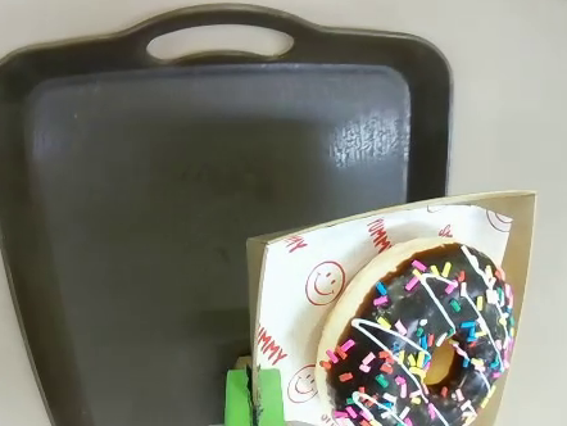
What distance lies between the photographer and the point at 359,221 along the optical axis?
0.157m

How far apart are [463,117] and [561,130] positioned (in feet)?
0.349

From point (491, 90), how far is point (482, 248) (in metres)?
0.186

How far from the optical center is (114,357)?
1.009ft

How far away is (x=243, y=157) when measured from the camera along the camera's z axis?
0.956 ft

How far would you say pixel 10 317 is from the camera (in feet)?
0.933

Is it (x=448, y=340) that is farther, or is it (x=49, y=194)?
(x=49, y=194)

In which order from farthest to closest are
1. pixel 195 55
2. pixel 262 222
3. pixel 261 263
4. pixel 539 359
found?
pixel 539 359, pixel 262 222, pixel 195 55, pixel 261 263

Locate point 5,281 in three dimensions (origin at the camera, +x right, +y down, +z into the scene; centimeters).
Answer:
(-19.0, 4.4, 27.7)

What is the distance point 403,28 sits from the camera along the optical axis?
29.5cm

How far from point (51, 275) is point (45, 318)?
0.112ft

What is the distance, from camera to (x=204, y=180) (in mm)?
290

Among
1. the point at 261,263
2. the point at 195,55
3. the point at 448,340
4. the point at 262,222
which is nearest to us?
the point at 261,263

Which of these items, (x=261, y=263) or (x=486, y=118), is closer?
(x=261, y=263)

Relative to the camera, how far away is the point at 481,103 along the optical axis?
1.060ft

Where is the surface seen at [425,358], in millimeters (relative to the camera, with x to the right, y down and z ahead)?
(52, 52, 158)

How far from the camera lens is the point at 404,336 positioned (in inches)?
6.11

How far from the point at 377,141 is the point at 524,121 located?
0.134m

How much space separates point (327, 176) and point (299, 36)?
0.307ft

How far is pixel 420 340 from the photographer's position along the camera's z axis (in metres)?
0.157

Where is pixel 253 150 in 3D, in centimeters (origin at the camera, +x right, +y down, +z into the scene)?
(-1.9, -4.0, 29.2)

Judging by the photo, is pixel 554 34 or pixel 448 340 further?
pixel 554 34

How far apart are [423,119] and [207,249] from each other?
0.555ft
